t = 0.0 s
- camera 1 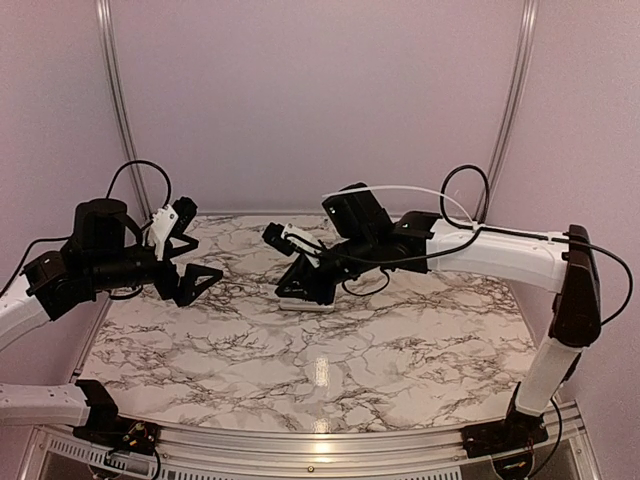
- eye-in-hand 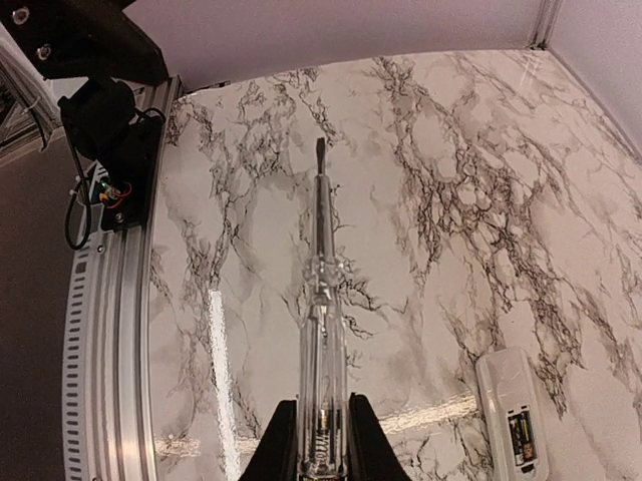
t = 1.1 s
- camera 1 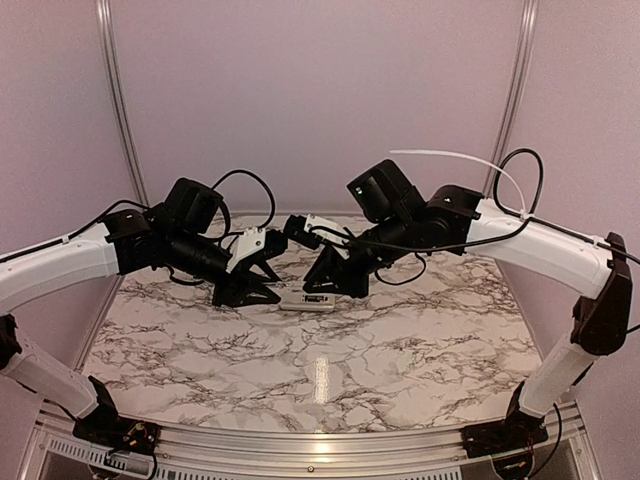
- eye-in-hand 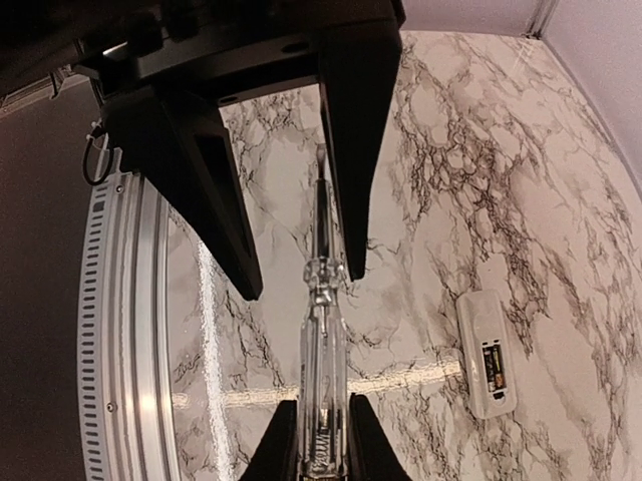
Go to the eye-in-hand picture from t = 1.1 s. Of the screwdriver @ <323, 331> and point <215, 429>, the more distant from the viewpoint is point <215, 429>.
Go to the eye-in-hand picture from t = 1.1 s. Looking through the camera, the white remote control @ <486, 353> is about 30.1 cm away.
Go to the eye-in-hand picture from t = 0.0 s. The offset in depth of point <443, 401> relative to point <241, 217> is -11.5 cm.
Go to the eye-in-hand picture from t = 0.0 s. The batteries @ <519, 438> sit 22.0 cm from the camera.
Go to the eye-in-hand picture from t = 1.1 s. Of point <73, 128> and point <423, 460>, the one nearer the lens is point <423, 460>.
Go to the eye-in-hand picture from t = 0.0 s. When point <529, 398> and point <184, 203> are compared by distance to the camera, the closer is point <529, 398>.
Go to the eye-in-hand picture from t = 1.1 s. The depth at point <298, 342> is 33.4 cm.
